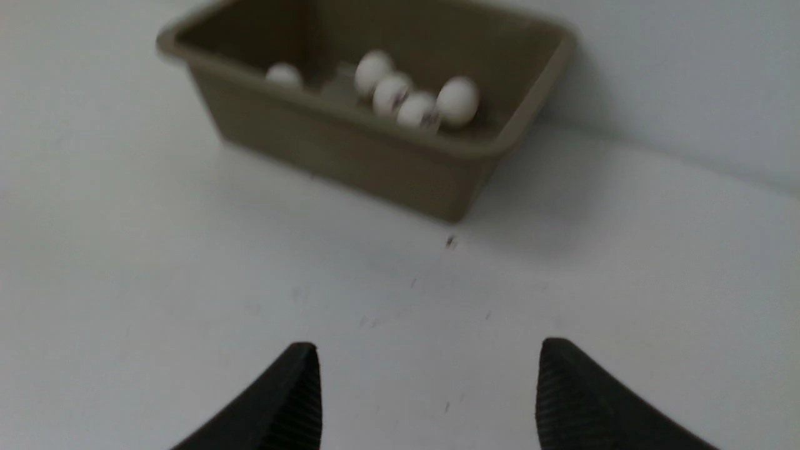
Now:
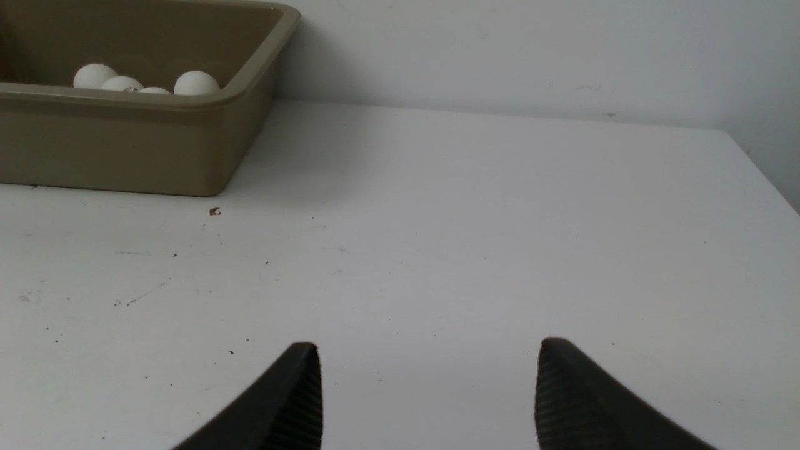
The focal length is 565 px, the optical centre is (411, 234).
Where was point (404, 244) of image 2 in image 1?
[627, 323]
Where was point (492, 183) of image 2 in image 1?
[735, 273]
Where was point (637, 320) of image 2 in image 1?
out of view
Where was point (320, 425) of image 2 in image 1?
on the gripper
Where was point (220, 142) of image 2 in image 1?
[477, 185]
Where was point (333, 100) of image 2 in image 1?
[578, 134]
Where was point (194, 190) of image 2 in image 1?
[440, 216]
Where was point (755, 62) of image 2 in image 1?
out of view
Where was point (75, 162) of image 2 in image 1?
[353, 172]
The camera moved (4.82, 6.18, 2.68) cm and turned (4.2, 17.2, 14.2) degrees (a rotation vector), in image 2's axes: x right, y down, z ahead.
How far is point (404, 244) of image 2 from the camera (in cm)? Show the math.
In image 1: (627, 323)
Lens distortion: small
Without the rotation = (627, 323) rotated by (-4.2, -17.2, -14.2) degrees = (469, 326)
Disparity in y = 326 - 244 = 82 px
Pixels from centre = 326 - 234 = 92 px
Depth = (focal length × move down - pixels from centre × move ahead) / disparity = (565 × 6.18 - 92 × 2.68) / 82 = (3491.7 - 246.56) / 82 = 3245.14 / 82 = 39.6 cm
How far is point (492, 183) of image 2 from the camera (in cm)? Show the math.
In image 1: (735, 273)
Lens distortion: small
Without the rotation = (735, 273) rotated by (-4.2, -17.2, -14.2) degrees = (544, 255)
Disparity in y = 255 - 183 = 72 px
Pixels from centre = 255 - 234 = 21 px
Depth = (focal length × move down - pixels from centre × move ahead) / disparity = (565 × 6.18 - 21 × 2.68) / 72 = (3491.7 - 56.28) / 72 = 3435.42 / 72 = 47.7 cm
